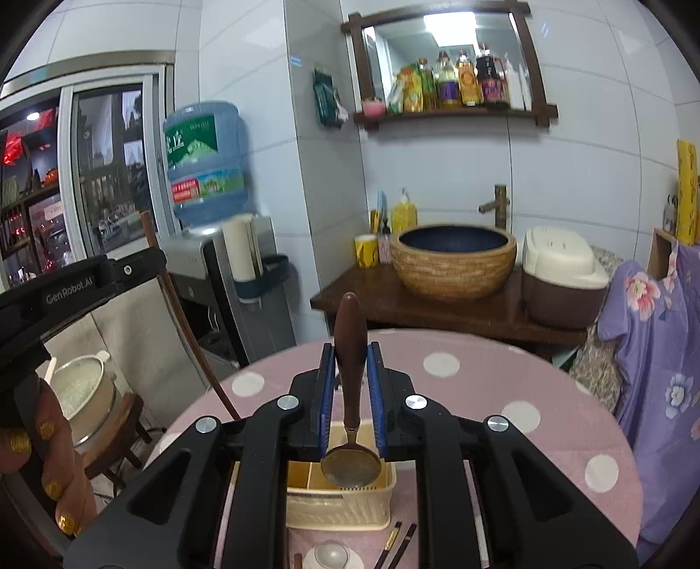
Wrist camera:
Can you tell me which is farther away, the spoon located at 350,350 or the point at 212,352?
the point at 212,352
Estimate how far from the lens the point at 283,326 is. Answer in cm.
97.9 cm
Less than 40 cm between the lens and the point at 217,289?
no
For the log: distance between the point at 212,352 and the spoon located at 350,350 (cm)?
92.8 cm
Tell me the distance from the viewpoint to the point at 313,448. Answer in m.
0.060 m
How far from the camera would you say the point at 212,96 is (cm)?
76.0 cm
